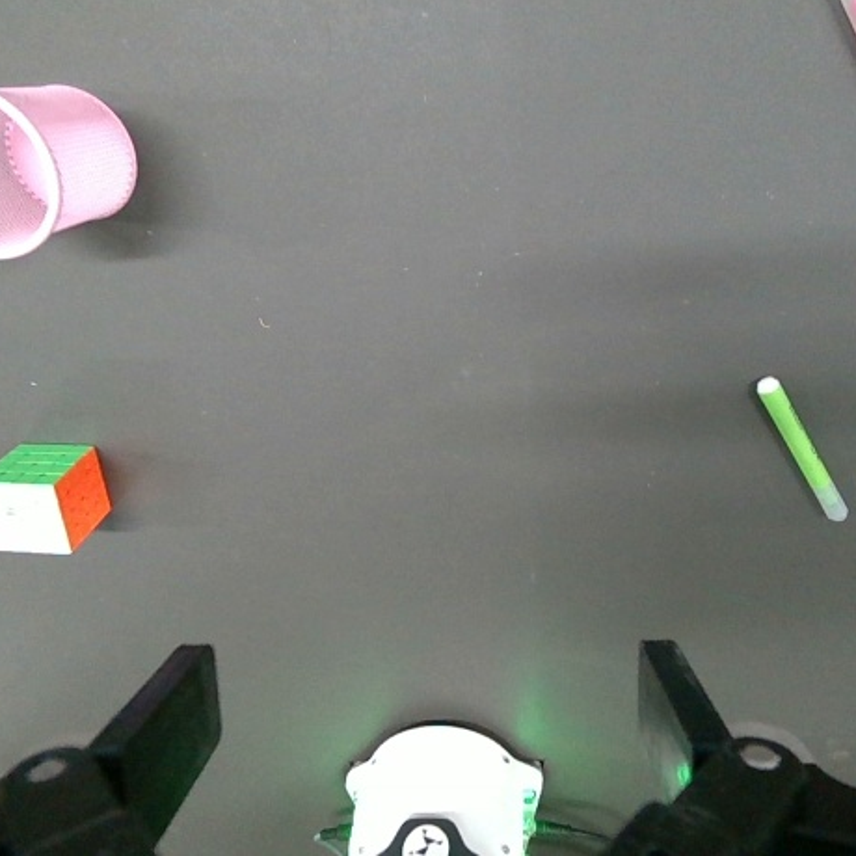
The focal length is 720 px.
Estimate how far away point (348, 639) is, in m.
0.63
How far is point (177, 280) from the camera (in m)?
0.49
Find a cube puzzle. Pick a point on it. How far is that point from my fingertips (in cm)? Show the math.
Where the fingertips would meet: pixel (431, 689), depth ≈ 16.4 cm
Cube puzzle: pixel (43, 497), depth ≈ 50.7 cm
Ahead = object depth − fingertip depth = 50.7 − 16.4 = 34.3 cm
Right of the fingertips ≈ -29.6 cm
Down from the fingertips ≈ -0.5 cm
Total distance = √(ahead² + right² + down²) = √(34.3² + (-29.6)² + (-0.5)²) = 45.3 cm
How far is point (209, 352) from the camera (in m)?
0.52
